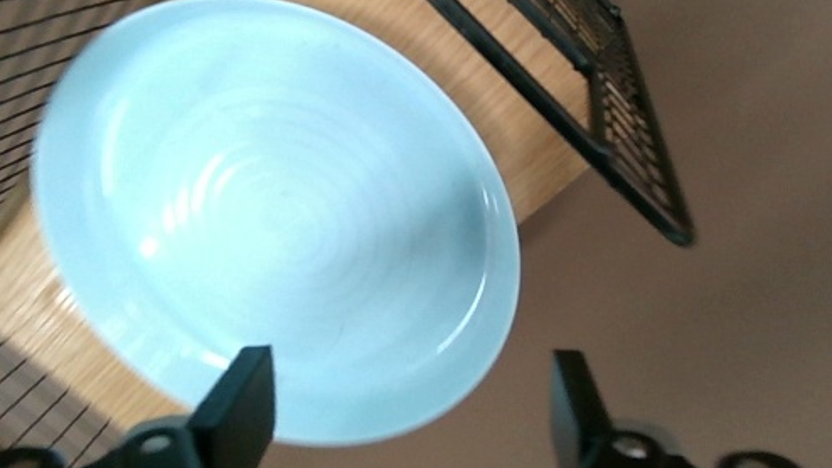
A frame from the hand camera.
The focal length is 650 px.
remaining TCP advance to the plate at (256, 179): 8.5 cm
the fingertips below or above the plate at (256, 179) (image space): below
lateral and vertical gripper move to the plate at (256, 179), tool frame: 6.5 cm to the left; 3.7 cm up
